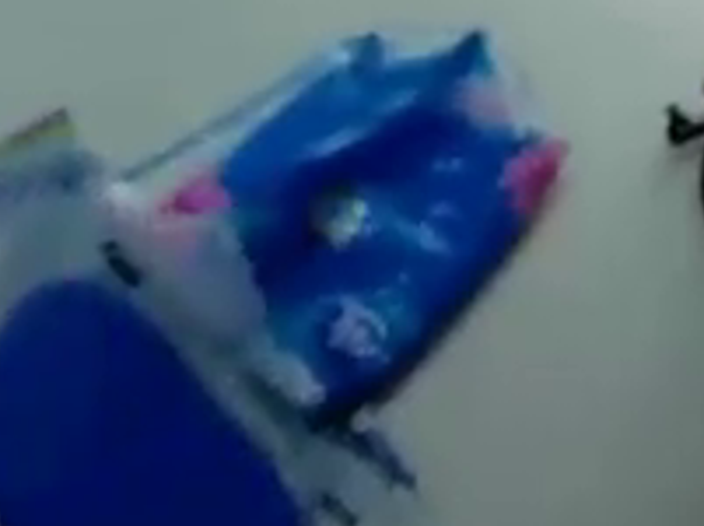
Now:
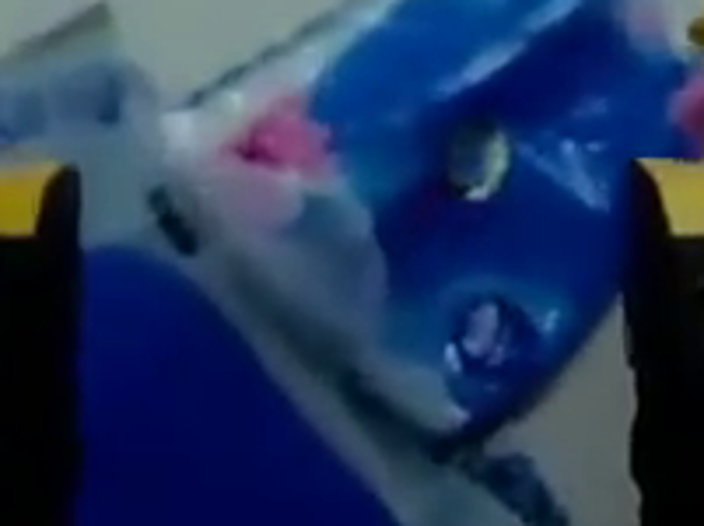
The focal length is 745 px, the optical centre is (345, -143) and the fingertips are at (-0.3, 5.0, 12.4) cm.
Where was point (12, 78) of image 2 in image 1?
out of view
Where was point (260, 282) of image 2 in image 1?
[183, 304]
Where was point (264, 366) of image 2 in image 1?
[188, 367]
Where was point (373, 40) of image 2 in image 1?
[268, 126]
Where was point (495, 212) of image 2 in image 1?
[350, 249]
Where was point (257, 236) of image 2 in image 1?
[180, 271]
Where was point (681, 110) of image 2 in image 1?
[512, 177]
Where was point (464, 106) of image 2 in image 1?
[320, 172]
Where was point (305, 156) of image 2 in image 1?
[215, 209]
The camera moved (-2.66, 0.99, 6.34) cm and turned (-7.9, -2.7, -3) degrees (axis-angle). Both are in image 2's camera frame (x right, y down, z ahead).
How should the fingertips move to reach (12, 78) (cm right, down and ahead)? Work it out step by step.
In image 1: out of view, so can't triangulate
Depth by eye ≈ 16.3 cm
Right of the camera ≈ -8.1 cm
Down from the camera ≈ 5.4 cm
Offset = (right, down, depth) - fingertips = (-8.1, 5.4, 16.3) - (-0.3, 5.0, 12.4) = (-7.8, 0.4, 3.9) cm
If I closed now, would that point be between the fingertips? no
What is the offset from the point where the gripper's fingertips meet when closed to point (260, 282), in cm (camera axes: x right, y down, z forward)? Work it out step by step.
In image 1: (183, 304)
Lens distortion: too large to triangulate
Depth by eye ≈ 14.5 cm
Right of the camera ≈ -1.9 cm
Down from the camera ≈ 9.4 cm
Offset = (right, down, depth) - fingertips = (-1.9, 9.4, 14.5) - (-0.3, 5.0, 12.4) = (-1.6, 4.4, 2.1) cm
If I closed now, would that point be between the fingertips? no
